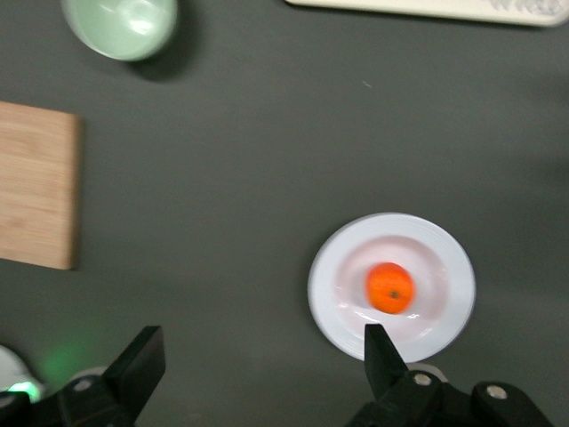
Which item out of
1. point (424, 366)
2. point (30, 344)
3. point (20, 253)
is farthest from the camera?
point (30, 344)

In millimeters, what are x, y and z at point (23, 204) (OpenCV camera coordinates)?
(-403, -20, 522)

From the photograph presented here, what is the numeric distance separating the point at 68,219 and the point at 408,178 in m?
0.506

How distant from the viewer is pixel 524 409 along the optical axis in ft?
0.298

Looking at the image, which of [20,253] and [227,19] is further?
[20,253]

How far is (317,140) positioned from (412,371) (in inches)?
15.78

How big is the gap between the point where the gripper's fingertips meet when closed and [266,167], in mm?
355

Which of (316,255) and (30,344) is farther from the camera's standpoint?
(30,344)

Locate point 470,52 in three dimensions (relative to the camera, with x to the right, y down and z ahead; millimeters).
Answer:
(239, -214, 445)

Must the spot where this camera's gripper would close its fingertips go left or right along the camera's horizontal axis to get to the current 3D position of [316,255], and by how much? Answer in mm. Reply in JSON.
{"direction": "right", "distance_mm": 54}

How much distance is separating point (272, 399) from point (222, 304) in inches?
6.98

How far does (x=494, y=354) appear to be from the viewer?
508mm

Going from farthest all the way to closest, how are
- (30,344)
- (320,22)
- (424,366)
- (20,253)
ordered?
(30,344), (20,253), (424,366), (320,22)

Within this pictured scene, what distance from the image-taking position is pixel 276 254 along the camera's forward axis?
513mm

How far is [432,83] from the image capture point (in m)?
0.455

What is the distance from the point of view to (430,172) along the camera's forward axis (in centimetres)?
47.4

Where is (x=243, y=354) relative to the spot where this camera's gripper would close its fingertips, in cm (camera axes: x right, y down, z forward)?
(-5.9, 15.5, 38.0)

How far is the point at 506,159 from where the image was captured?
18.20 inches

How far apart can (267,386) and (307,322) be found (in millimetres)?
129

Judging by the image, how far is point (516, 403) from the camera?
0.093 metres

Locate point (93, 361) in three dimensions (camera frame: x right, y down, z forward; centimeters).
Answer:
(-32.3, 24.1, 57.0)

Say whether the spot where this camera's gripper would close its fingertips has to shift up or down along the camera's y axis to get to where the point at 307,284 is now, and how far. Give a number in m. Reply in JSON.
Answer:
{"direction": "down", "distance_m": 0.038}

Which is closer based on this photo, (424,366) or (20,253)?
(424,366)

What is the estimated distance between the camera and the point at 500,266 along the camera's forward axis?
487 mm

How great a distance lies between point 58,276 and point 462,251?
0.615 meters

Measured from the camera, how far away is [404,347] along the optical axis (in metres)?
0.499

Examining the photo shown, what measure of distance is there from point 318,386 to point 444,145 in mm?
407
